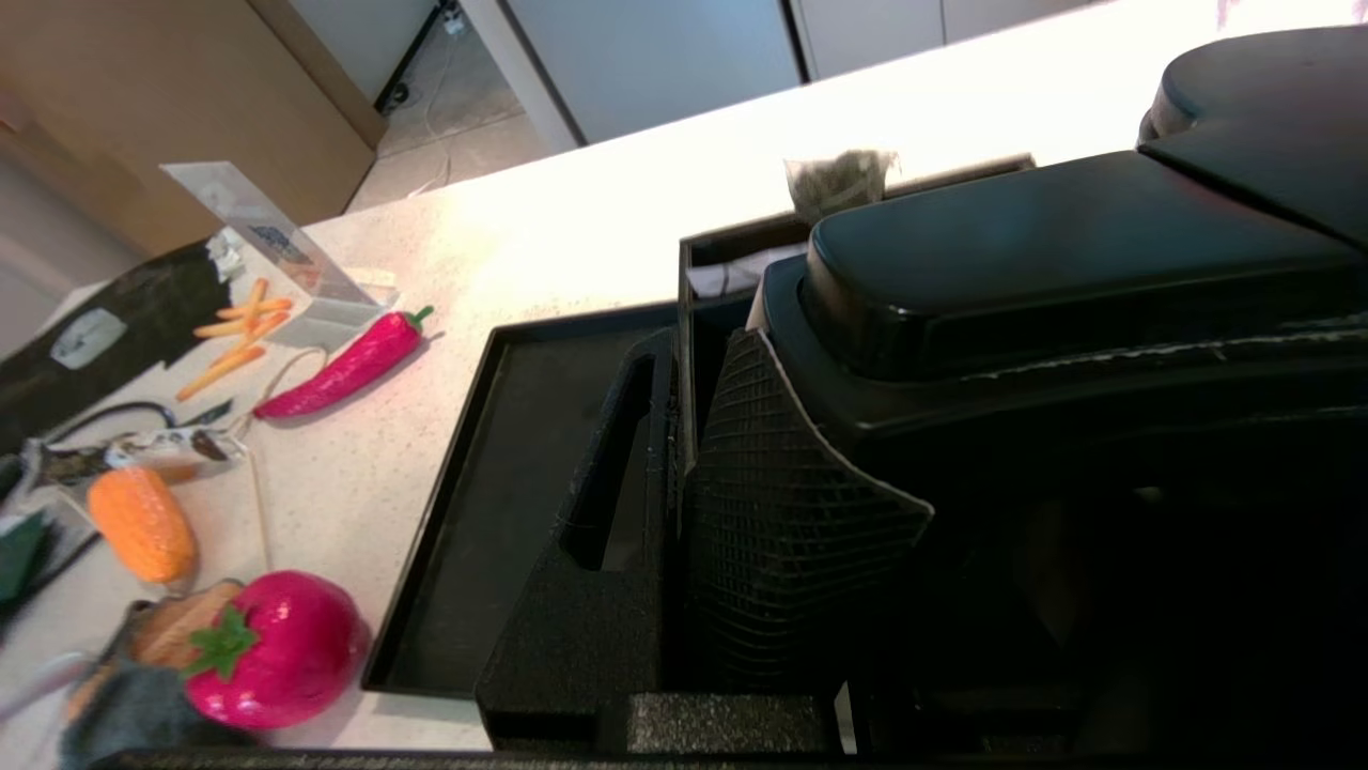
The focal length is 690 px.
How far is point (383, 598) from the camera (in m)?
0.411
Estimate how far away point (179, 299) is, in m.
0.754
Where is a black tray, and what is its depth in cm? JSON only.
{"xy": [548, 365], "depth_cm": 46.7}
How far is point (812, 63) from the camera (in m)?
1.812
